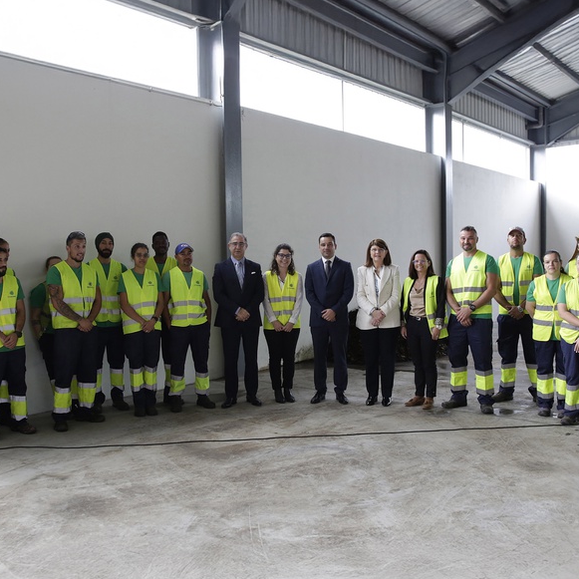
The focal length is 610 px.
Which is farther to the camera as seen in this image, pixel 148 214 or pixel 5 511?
pixel 148 214

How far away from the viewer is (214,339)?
6974 mm

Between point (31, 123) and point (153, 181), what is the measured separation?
130 centimetres

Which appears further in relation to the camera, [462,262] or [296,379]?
[296,379]

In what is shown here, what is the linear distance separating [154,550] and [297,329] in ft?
10.4

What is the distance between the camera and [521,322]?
5.60 m

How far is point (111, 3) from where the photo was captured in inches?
242

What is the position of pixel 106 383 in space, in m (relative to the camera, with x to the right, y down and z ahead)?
(-1.77, 0.91, 5.98)

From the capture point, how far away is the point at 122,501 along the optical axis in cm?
342

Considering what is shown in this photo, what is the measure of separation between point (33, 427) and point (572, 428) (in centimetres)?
428

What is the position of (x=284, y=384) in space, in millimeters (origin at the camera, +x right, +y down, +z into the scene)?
(-47, 912, 5874)

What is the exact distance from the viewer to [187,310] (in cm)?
550

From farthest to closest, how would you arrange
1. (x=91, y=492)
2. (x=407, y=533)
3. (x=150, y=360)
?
(x=150, y=360)
(x=91, y=492)
(x=407, y=533)

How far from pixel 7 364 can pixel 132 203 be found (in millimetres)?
2064

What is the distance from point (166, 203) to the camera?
643cm

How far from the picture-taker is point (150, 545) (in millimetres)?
2882

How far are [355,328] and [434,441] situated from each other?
4.08 m

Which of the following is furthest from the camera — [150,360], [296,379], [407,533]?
[296,379]

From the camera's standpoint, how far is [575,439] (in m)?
4.42

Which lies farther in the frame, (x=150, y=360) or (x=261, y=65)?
(x=261, y=65)

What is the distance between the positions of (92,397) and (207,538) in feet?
8.45

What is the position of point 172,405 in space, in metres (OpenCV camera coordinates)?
(-1.05, 1.04, 5.53)

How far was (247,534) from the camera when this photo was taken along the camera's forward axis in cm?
297
